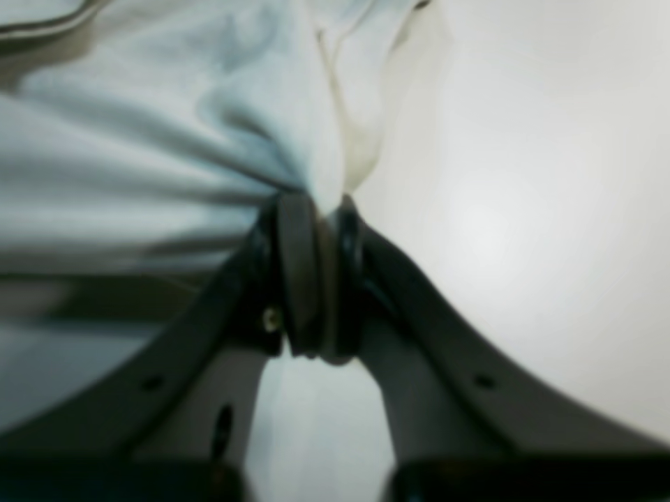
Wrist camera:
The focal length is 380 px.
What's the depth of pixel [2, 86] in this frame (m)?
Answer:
0.131m
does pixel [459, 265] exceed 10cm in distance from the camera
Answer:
yes
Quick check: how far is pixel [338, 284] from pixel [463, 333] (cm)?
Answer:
3.7cm
